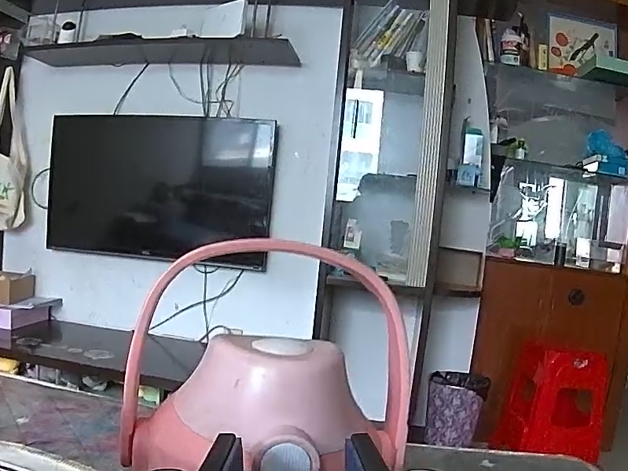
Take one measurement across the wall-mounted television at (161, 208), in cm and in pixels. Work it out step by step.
True size ≈ 64.7 cm
Opposite edges: (159, 261), (166, 116)
Size in pixels = √((166 - 159)² + (261 - 116)²) = 145 px
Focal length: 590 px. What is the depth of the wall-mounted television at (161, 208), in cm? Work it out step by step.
Depth = focal length · true size / size in pixels = 590 · 64.7 / 145 = 263.3 cm
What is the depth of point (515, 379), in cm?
233.2
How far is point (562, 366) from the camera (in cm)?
202.6
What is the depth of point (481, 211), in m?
2.29
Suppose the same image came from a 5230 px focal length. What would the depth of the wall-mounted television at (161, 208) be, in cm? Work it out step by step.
Depth = focal length · true size / size in pixels = 5230 · 64.7 / 145 = 2333.7 cm
